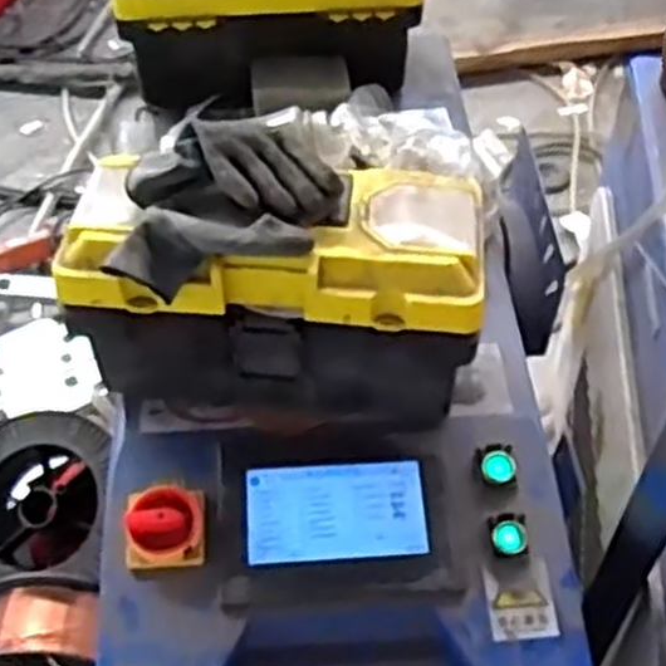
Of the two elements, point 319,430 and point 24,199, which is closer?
point 319,430

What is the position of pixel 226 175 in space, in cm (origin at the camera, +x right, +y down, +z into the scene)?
(-8.7, -12.9, 81.4)

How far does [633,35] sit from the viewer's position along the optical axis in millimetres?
2397

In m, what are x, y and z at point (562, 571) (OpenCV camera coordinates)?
(0.197, 0.205, 0.854)

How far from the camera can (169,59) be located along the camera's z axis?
1162mm

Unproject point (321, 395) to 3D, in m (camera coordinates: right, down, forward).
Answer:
(-0.011, 0.056, 0.901)

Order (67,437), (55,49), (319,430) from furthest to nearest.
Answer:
1. (55,49)
2. (67,437)
3. (319,430)

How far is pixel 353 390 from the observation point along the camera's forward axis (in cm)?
89.7

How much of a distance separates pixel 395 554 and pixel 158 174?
0.380 meters

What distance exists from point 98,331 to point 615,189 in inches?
30.92

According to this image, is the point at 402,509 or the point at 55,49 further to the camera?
the point at 55,49

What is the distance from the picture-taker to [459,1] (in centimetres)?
265.1

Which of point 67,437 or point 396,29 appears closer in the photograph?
point 396,29

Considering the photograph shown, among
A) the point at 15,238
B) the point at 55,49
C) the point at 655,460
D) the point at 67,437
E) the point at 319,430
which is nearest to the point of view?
the point at 655,460

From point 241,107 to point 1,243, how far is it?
964 mm

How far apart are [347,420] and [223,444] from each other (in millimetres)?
117

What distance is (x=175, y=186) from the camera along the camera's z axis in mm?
833

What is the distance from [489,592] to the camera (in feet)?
2.769

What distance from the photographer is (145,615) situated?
83.2 cm

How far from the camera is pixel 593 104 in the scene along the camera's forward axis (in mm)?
2316

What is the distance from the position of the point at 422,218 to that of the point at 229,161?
17.0 centimetres

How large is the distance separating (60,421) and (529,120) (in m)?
1.350

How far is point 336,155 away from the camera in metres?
1.061
